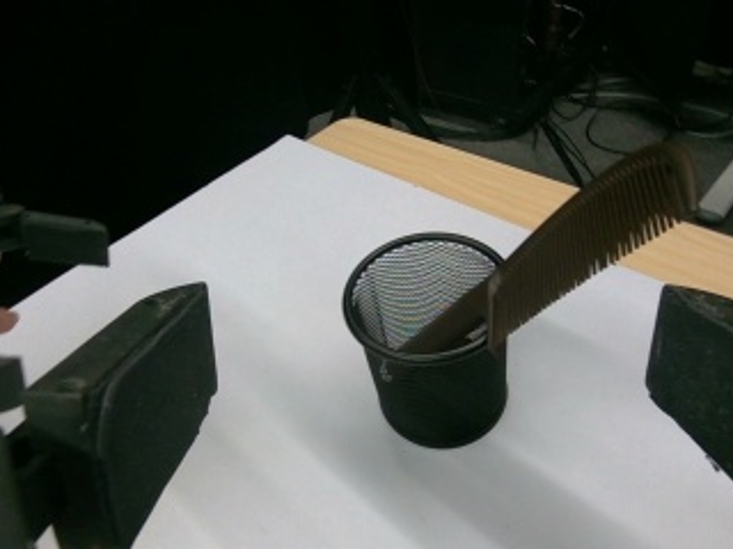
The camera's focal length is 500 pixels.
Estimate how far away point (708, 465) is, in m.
0.269
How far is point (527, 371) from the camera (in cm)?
32.6
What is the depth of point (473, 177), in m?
0.521
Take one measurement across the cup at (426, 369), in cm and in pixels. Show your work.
Real size ≈ 12.6 cm
Opposite edges: (419, 234), (431, 446)
Size in the image = √((431 − 419)² + (446 − 234)²) = 212 px
